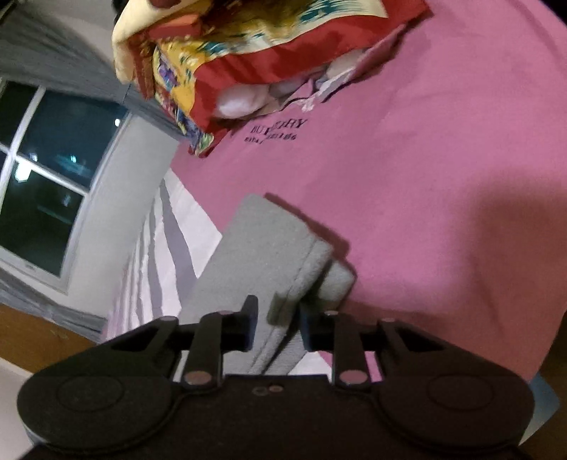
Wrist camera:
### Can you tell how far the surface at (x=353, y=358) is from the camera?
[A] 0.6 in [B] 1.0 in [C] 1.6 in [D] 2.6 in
D

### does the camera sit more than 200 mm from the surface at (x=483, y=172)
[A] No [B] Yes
A

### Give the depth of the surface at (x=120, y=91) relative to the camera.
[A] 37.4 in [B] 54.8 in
B

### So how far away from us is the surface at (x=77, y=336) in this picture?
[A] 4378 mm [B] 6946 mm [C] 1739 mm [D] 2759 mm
C

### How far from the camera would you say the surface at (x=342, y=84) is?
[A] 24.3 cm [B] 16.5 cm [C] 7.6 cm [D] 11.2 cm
A

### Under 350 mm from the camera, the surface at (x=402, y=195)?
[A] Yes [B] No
A

